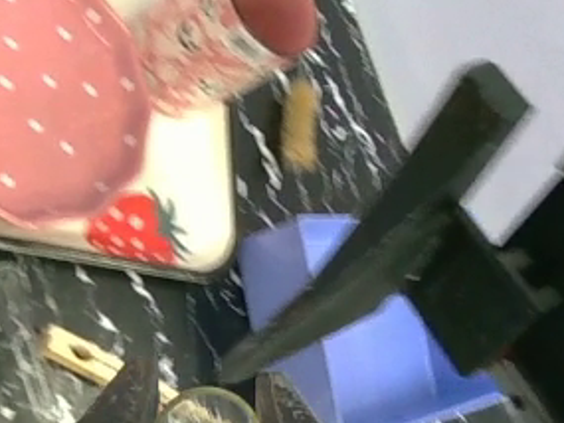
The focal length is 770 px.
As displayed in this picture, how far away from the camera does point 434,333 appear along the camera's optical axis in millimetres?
273

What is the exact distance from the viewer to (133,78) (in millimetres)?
545

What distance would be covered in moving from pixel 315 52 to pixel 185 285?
0.975 feet

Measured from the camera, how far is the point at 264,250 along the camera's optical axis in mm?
577

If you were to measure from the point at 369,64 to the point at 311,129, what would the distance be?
16.9cm

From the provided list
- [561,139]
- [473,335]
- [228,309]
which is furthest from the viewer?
[561,139]

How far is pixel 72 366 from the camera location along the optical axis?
46.0 cm

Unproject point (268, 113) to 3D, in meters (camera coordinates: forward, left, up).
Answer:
(0.672, 0.013, 0.082)

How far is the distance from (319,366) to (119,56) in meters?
0.258

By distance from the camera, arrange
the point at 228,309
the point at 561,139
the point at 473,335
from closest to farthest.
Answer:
1. the point at 473,335
2. the point at 228,309
3. the point at 561,139

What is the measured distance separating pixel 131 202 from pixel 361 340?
0.820 ft

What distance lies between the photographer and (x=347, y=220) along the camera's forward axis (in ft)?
1.928

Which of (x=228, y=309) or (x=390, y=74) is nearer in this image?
(x=228, y=309)

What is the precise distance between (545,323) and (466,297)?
0.025 metres

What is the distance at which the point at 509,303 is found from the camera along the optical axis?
9.39 inches

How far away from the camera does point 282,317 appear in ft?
0.788

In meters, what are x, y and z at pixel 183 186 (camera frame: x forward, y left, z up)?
(0.572, 0.074, 0.018)

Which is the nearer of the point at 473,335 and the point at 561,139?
the point at 473,335

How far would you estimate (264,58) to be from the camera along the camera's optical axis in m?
0.507

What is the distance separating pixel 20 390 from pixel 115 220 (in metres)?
0.135

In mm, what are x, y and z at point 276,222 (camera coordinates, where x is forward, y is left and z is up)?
(642, 6, -10)

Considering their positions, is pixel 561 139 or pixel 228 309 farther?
pixel 561 139

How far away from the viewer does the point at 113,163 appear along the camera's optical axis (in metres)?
0.518
